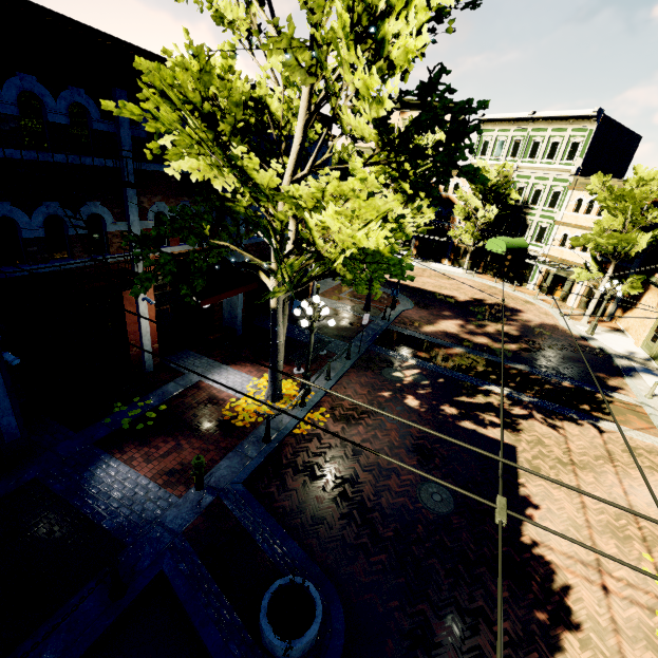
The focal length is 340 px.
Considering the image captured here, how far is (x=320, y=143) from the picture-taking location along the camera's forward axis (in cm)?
687

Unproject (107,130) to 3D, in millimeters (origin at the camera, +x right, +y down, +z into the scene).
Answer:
(-5696, -5098, 8763)

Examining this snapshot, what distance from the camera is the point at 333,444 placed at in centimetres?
1020

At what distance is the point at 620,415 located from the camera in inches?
543

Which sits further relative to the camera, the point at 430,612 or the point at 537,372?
the point at 537,372

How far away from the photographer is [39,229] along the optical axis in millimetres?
8094

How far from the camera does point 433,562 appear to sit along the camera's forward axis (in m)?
7.34

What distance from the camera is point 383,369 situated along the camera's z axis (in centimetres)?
1469

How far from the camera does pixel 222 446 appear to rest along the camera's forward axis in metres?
9.40

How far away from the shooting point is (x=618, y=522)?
8947mm

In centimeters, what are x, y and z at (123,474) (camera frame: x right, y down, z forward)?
(-496, 352, 816)

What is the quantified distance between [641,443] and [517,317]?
41.9 feet

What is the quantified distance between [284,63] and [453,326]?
17482 millimetres

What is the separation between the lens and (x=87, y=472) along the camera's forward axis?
26.5 ft

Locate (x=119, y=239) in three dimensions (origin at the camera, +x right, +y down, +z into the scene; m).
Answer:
(-6.08, -2.61, 9.90)

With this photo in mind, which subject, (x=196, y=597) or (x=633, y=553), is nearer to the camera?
(x=196, y=597)

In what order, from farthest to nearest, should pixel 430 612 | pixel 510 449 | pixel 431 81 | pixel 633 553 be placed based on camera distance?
pixel 510 449 → pixel 633 553 → pixel 430 612 → pixel 431 81

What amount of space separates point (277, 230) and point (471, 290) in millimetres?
25083

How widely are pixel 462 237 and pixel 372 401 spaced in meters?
25.5

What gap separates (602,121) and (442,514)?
109 feet

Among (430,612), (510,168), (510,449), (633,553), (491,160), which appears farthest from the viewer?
(491,160)

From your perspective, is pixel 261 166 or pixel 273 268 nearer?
pixel 273 268

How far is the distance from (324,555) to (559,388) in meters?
13.4
